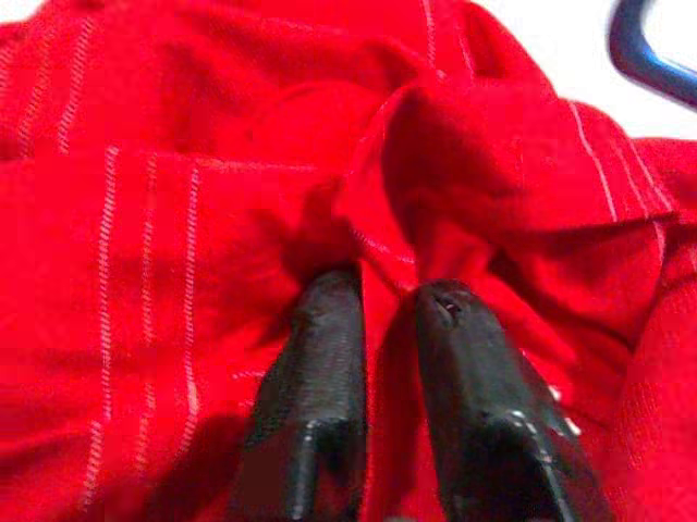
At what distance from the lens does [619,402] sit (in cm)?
9.5

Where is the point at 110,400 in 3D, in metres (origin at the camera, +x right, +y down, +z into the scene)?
(-0.045, 0.025, 0.081)

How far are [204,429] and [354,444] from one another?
1.42 inches

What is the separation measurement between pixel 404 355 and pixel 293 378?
0.109 ft

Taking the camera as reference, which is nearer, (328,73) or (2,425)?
(2,425)

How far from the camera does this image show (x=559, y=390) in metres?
0.102

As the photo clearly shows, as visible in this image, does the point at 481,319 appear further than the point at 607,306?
No

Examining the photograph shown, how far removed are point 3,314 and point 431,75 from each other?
9.4 cm

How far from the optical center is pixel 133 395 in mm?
83

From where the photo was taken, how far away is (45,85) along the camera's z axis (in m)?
0.088

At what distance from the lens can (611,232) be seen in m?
0.096

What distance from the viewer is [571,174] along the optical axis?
92mm

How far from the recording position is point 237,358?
92 mm

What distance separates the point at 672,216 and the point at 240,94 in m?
0.101

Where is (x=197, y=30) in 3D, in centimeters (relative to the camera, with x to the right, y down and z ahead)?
(-3.3, -5.1, 9.4)

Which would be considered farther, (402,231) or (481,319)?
(402,231)

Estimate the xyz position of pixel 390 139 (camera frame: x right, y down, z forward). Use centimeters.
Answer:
(0.8, -2.6, 9.3)

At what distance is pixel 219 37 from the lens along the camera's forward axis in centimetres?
9.5

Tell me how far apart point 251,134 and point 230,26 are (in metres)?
0.023

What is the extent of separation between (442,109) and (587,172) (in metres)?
0.034

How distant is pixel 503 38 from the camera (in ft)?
0.361
